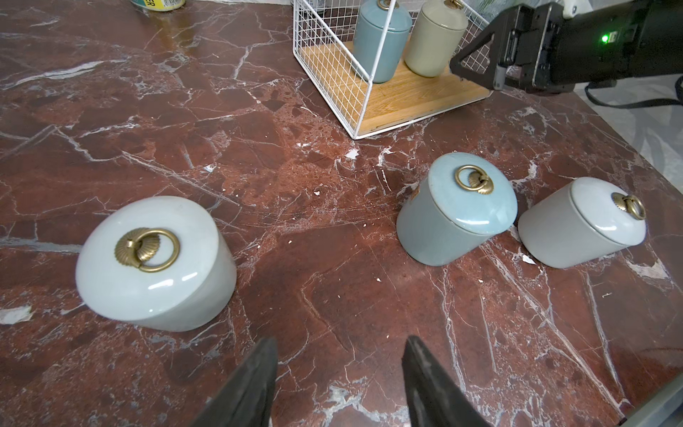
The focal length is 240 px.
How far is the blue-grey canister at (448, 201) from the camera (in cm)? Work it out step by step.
True size ≈ 7.5 cm
Opposite edges: (429, 169), (475, 247)
Size in pixels = √((475 - 429)² + (247 - 169)²) = 91 px
Distance from the camera = focal length × true size / size in pixels = 240 × 7.5 / 91 = 19.8 cm
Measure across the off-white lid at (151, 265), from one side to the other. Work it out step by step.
True size ≈ 6.8 cm
Opposite edges: (120, 209), (173, 306)
Size in pixels = √((173 - 120)² + (306 - 209)²) = 111 px
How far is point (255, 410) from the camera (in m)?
0.07
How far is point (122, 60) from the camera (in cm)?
32.4
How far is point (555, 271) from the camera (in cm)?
29.0
